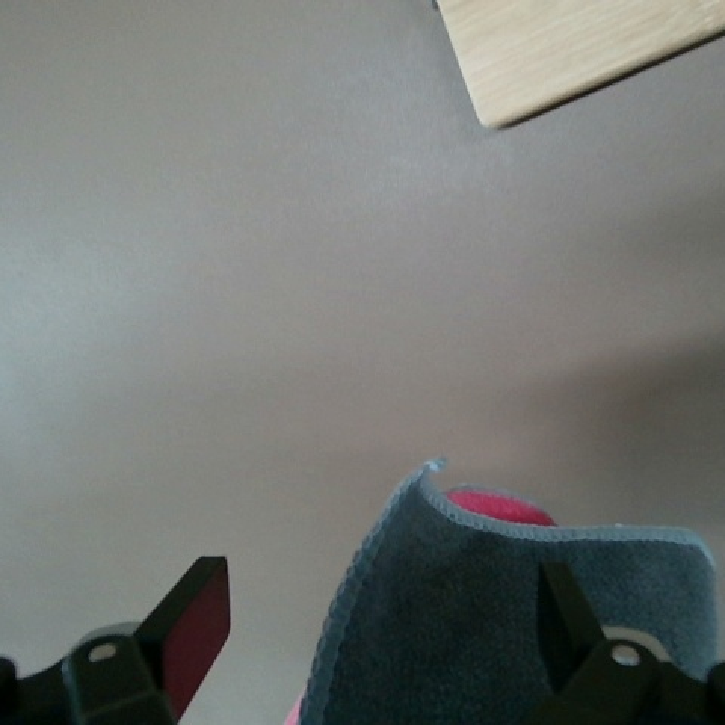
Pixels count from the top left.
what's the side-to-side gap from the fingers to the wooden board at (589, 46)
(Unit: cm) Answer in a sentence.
Seen from the wrist camera, the wooden board at (589, 46) is offset from the fingertips by 8.2 centimetres to the right.
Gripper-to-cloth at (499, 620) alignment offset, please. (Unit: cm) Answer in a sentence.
The sideways and vertical offset from the gripper's axis to the cloth at (499, 620) is 3.1 centimetres to the right and 0.9 centimetres down.
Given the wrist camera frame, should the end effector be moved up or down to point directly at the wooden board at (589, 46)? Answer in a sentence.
To be aimed dead at the wooden board at (589, 46), I should move in my camera view up.
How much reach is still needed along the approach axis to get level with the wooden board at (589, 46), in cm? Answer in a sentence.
Moving straight along its axis, the tool tip reaches the level of the wooden board at (589, 46) after 10.7 centimetres.
